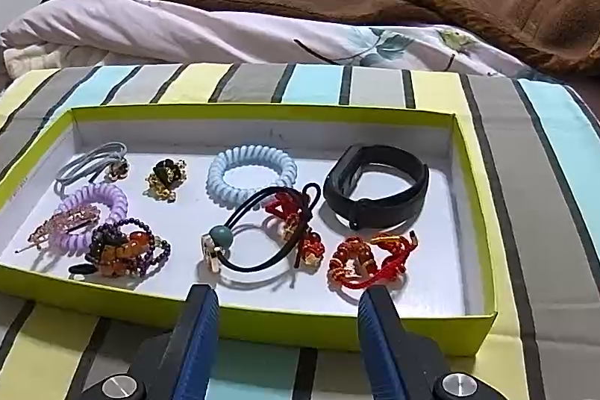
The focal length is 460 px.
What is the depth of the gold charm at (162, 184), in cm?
29.3
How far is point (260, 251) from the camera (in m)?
0.241
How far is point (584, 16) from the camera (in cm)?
46.5
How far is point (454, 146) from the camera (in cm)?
27.1
